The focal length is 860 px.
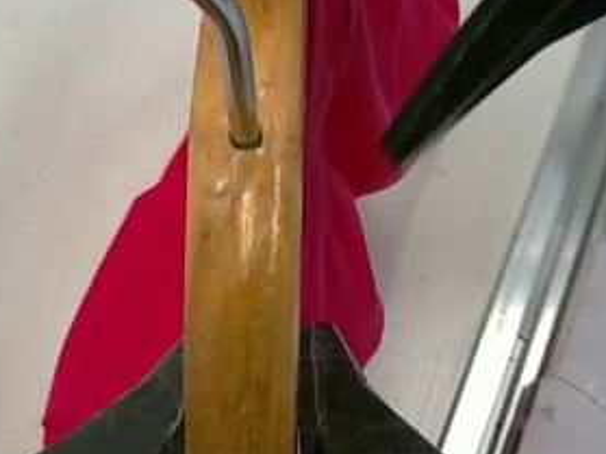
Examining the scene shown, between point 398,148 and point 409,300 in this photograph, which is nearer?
point 398,148

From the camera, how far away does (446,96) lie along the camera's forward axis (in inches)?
4.56

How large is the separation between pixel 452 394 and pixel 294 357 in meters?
0.41

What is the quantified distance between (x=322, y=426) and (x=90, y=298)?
393 millimetres

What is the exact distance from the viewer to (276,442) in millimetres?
88

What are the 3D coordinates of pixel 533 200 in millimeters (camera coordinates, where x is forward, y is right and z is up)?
(525, 141, 16)

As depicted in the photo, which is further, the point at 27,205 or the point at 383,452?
the point at 27,205

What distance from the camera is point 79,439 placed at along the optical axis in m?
0.09

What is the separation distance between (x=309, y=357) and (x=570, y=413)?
0.41 meters

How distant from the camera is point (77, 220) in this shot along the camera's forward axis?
496 mm

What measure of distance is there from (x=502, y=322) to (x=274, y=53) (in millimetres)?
432

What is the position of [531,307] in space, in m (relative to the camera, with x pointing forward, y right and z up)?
(0.506, 0.135, -0.048)

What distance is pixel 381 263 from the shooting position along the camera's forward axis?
504mm

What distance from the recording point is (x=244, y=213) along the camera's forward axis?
8.8cm

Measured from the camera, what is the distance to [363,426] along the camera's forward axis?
0.312 ft

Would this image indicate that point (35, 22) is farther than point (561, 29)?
Yes

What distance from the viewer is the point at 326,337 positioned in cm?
13.3
